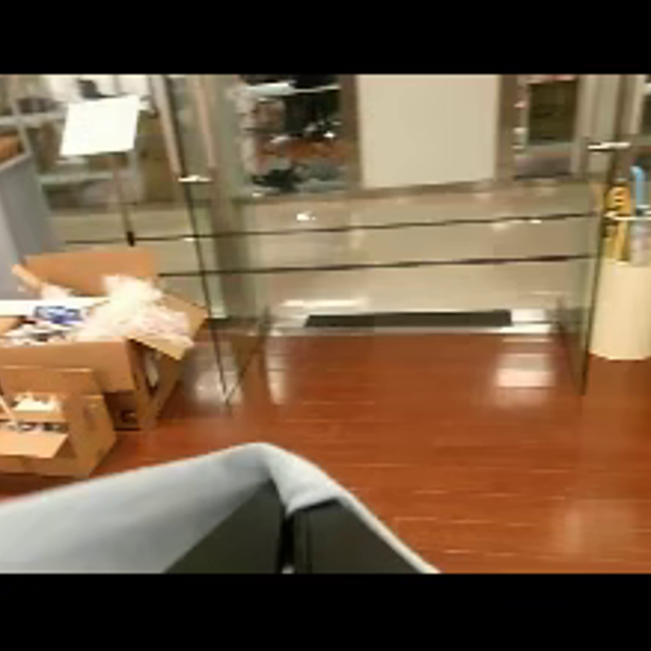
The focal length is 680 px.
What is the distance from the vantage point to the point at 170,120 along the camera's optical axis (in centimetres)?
242.0

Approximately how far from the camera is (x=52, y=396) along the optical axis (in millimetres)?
2064

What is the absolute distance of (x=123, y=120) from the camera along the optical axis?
6.749 feet

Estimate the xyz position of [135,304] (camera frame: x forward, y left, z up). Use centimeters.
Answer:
(211.9, 59.8, 6.6)

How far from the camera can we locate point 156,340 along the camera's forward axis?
207.6cm

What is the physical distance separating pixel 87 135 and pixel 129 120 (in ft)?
0.45

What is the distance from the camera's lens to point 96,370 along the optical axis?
203.9cm

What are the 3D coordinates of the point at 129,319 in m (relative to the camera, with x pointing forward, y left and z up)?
(2.066, 0.602, 0.019)

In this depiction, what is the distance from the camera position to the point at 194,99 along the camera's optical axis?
2.43 meters

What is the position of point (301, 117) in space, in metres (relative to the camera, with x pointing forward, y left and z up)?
(2.573, 0.090, 0.771)

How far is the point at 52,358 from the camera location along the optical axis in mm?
2030

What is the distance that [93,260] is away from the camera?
2.18 meters

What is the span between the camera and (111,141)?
204.6cm
